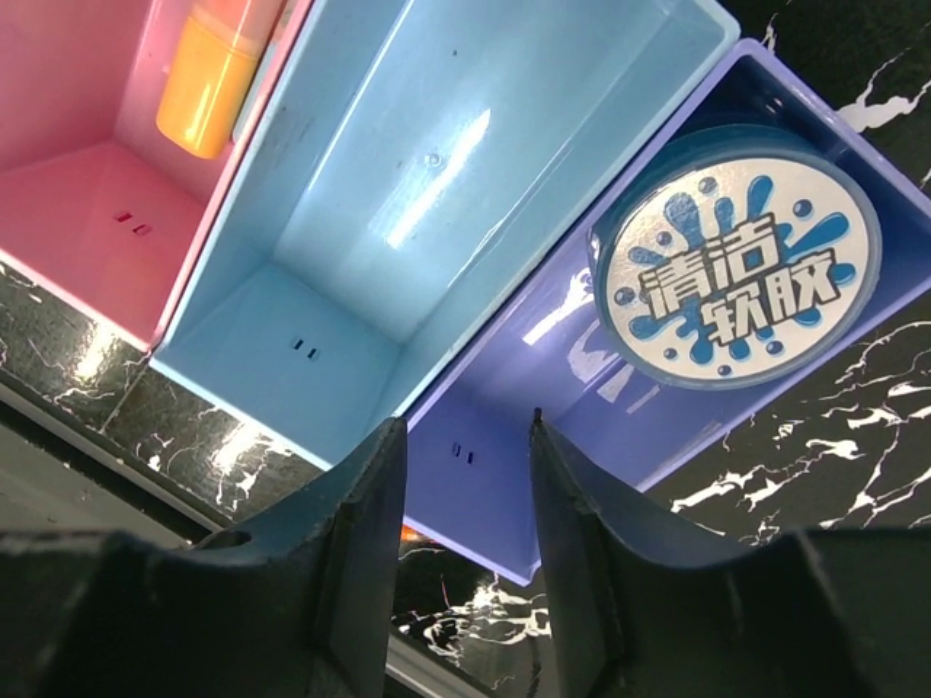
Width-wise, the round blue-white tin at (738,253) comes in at 6.2 centimetres.
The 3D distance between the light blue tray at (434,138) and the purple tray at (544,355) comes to 9.6 centimetres.
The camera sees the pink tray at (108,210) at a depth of 19.6 centimetres.
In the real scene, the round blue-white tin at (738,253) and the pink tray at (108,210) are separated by 20.1 centimetres, point to point.
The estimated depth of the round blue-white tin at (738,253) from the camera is 13.0 centimetres.
